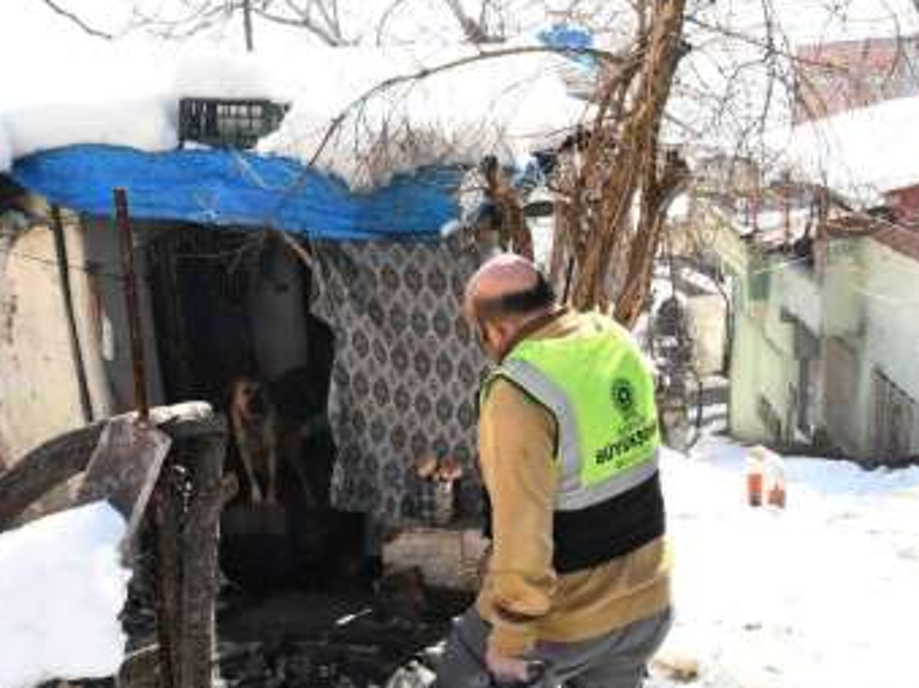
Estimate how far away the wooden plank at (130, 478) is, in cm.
205.9
